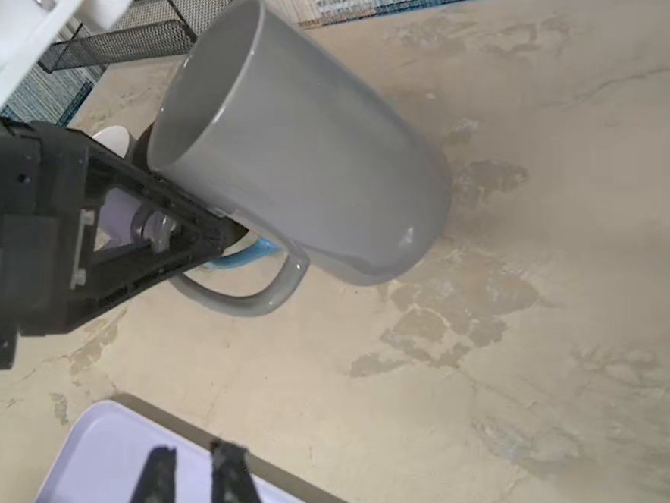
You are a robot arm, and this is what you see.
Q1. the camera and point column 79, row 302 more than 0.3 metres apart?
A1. No

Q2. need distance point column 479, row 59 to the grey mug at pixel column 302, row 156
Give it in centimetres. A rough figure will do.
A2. About 31 centimetres

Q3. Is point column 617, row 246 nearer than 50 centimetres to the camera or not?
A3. Yes

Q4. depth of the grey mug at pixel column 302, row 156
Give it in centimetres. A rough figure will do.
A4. About 19 centimetres

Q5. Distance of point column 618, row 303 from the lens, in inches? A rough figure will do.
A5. About 13 inches

